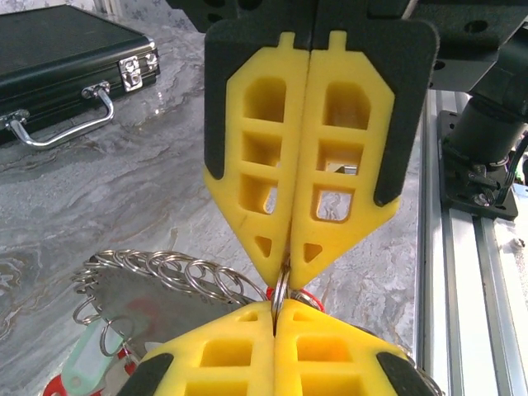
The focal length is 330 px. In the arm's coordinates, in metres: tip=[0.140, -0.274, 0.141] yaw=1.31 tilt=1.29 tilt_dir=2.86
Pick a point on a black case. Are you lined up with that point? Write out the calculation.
Black case: pixel (61, 49)
Going straight down, the gripper lands: below the picture
Gap right in the picture ≈ -0.240 m
Gap up in the picture ≈ 0.342 m
Picture right, in the arm's axes = (cos(yaw), sin(yaw)) = (cos(1.31), sin(1.31)) = (0.258, 0.966)
Picture up, in the arm's axes = (-sin(yaw), cos(yaw)) = (-0.966, 0.258)
Move = gap right · picture right + gap up · picture up = -0.240 · (0.258, 0.966) + 0.342 · (-0.966, 0.258) = (-0.392, -0.144) m
New position = tip + move = (0.140, -0.274) + (-0.392, -0.144) = (-0.252, -0.418) m
Length of the move = √((-0.392)² + (-0.144)²) = 0.418 m
Lined up (within 0.02 m)? 0.418 ≥ 0.02, so no
